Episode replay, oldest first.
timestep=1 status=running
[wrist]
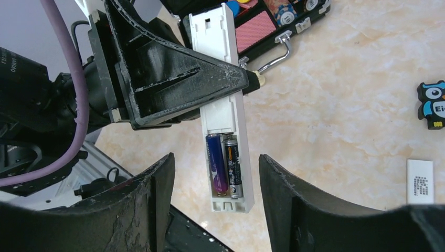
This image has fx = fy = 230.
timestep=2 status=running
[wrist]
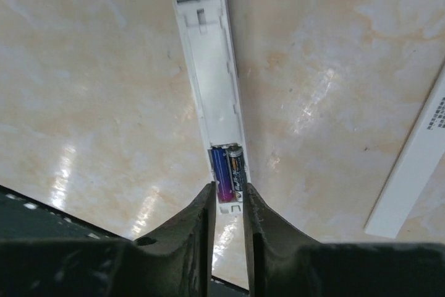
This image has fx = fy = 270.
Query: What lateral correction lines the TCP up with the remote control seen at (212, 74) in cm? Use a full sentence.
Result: Lining my fingers up with the remote control seen at (212, 74) takes a sideways move of 1.0 cm to the left.
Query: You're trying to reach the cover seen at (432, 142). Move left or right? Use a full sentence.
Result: Relative to the gripper, the cover seen at (432, 142) is on the right.
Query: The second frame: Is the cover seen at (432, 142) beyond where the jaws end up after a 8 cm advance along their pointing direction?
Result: no
